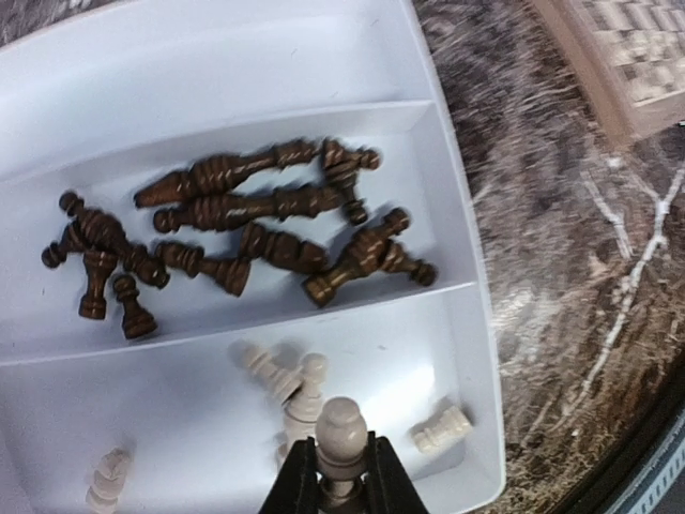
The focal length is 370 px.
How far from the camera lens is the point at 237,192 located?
6.27 inches

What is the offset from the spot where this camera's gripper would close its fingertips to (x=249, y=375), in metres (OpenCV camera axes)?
(-0.040, -0.001, 0.065)

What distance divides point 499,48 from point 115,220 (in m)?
0.24

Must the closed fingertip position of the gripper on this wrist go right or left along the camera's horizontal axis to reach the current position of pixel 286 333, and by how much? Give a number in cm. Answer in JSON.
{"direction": "left", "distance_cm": 2.4}

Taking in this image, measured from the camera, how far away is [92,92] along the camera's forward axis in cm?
15.7

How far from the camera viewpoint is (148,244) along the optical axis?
6.06 inches

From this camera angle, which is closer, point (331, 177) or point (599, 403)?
point (331, 177)

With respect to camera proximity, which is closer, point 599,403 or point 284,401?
point 284,401

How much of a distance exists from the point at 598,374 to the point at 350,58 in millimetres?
243

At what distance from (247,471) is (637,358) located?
262 mm

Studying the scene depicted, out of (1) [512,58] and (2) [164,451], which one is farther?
(1) [512,58]

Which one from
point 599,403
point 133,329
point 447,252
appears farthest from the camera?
point 599,403

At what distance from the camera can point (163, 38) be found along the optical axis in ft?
0.53

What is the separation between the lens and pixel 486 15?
0.20 meters

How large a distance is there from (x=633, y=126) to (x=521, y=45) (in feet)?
0.31

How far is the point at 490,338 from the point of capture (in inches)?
5.47

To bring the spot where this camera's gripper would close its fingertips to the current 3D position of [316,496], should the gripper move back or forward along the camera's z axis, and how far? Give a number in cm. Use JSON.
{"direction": "back", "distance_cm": 2.6}

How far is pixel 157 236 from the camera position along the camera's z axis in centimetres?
15.5

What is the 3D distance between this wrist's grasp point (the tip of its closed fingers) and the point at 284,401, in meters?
0.06

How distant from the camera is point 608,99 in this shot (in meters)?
0.18

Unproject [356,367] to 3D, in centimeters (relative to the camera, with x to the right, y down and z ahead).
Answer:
(1.1, 5.0, 16.4)

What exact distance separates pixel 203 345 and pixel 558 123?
0.796ft

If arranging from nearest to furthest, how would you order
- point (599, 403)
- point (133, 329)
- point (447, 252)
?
point (133, 329), point (447, 252), point (599, 403)

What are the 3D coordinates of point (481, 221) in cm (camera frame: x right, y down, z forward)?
(7.7, -2.0, 18.1)

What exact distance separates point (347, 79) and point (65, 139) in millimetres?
154

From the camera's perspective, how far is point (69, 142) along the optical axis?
6.04 inches

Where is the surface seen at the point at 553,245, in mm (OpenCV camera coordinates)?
(128, -7, 187)
